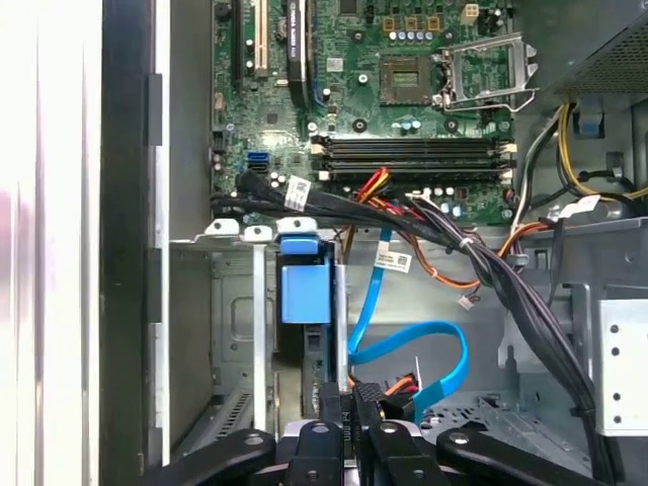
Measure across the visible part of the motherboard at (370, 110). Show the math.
True size ~ 24.1 cm
Edge pixels: (213, 108), (510, 112)
Size in the image = sqrt((510 - 213)**2 + (112 - 108)**2) = 297 px
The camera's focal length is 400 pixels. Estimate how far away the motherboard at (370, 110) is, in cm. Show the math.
Distance from the camera = focal length * true size / size in the image = 400 * 24.1 / 297 = 32.5 cm
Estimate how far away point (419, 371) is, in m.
0.337
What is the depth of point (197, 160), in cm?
27.7
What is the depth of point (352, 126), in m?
0.328
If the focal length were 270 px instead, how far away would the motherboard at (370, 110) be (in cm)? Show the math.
Distance from the camera = focal length * true size / size in the image = 270 * 24.1 / 297 = 21.9 cm
